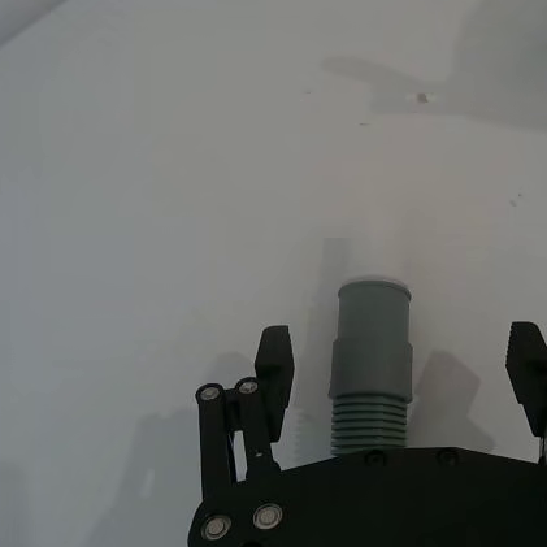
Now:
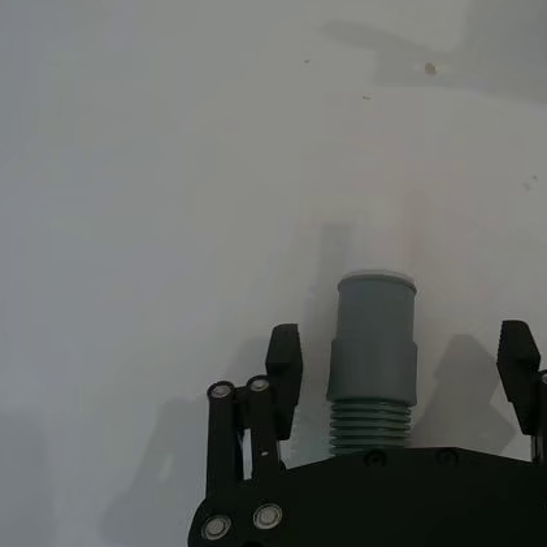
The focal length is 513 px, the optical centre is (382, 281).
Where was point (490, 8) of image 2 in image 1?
[476, 43]
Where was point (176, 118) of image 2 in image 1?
[187, 144]
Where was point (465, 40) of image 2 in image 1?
[453, 72]
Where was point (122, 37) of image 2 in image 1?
[139, 72]
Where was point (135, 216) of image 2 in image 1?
[149, 232]
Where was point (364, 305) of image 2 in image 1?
[359, 308]
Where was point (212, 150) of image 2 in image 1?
[220, 172]
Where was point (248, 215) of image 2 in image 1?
[253, 230]
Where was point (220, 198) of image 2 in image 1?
[227, 215]
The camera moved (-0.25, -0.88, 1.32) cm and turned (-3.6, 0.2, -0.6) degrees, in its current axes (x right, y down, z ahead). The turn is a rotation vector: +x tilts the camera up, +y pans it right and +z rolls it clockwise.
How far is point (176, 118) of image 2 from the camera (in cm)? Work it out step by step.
Match in image 1: (187, 144)
Lens distortion: small
With the camera's turn undone = (187, 144) rotated by (3.6, -0.2, 0.6) degrees = (183, 107)
Disparity in y = 107 - 118 = -11 px
Pixels from centre = 107 - 281 = -174 px
Depth = (focal length · move down - pixels from centre · move ahead) / disparity = (513 · (-0.88) - (-174) · 1.32) / (-11) = (-451.44 - (-229.68)) / (-11) = -221.76 / (-11) = 20.2 cm
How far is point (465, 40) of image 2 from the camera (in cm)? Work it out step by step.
Match in image 1: (453, 72)
Lens distortion: small
With the camera's turn undone = (453, 72) rotated by (3.6, -0.2, 0.6) degrees = (456, 34)
Disparity in x = 456 - 465 = -9 px, too small to triangulate
Estimated depth ≈ 22.4 cm
